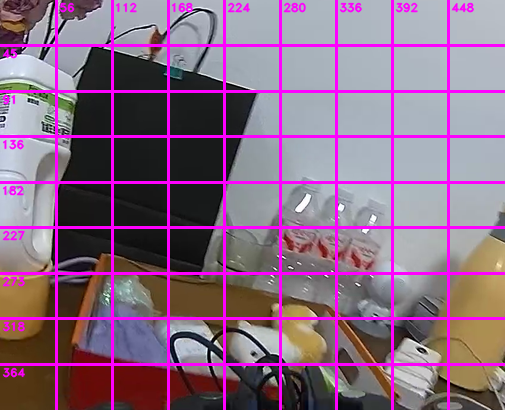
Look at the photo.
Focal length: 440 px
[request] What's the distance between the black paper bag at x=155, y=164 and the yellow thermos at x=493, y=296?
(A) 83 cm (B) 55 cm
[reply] (B)
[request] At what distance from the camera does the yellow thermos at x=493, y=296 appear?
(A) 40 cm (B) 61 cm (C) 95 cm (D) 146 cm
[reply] (B)
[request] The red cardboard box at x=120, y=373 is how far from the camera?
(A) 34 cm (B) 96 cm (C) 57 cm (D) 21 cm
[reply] (A)
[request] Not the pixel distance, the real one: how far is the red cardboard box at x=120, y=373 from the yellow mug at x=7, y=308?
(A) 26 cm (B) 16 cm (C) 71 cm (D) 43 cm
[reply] (B)
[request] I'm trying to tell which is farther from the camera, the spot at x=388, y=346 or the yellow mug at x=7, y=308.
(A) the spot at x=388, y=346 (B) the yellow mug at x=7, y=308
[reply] (A)
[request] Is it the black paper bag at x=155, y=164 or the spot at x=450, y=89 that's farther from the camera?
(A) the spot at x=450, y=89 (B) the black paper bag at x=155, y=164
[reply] (A)
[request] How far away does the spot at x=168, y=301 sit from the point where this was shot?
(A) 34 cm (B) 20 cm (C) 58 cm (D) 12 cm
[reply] (C)
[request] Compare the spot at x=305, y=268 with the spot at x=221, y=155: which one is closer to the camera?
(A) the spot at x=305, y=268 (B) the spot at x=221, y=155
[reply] (B)
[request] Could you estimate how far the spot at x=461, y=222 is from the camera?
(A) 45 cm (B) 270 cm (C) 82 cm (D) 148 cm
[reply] (C)
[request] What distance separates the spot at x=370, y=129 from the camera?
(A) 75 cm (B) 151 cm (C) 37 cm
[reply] (A)
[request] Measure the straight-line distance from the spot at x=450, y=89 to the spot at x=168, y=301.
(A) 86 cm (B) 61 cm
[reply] (B)
